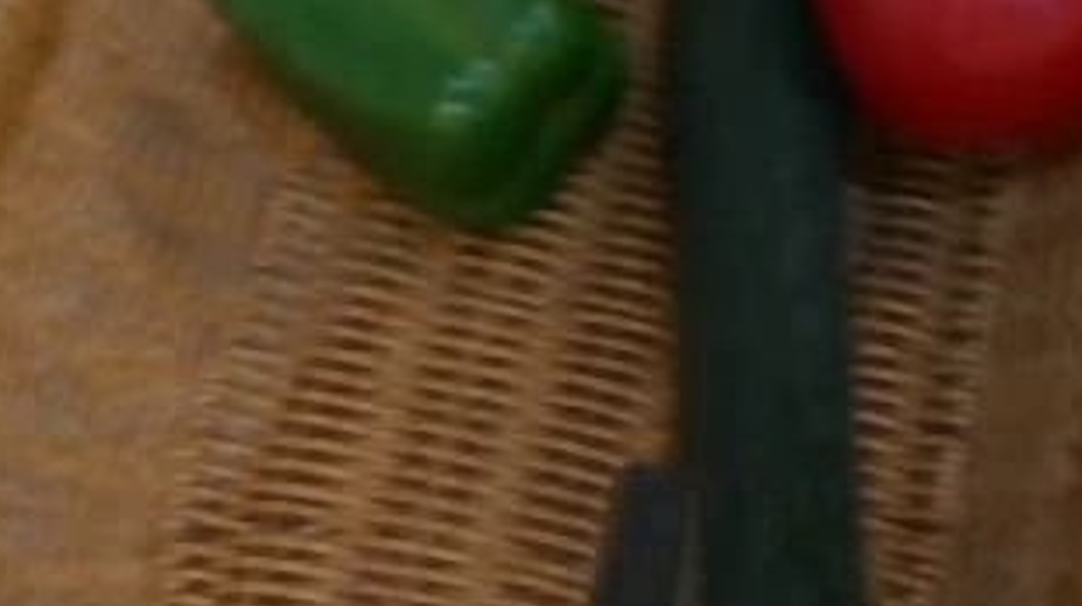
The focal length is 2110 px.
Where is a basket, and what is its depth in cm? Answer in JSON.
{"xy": [183, 436], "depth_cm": 46.8}
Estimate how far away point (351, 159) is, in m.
0.489
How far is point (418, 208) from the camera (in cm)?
46.5
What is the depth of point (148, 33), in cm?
48.7
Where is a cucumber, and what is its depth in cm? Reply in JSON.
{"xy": [751, 85], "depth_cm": 43.8}
